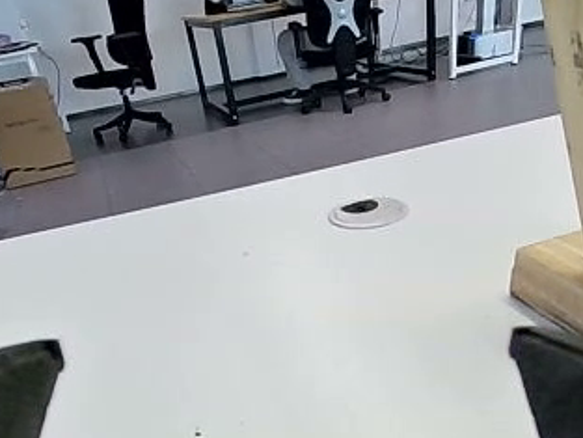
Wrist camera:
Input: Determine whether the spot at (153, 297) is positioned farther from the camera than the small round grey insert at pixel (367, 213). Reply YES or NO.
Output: NO
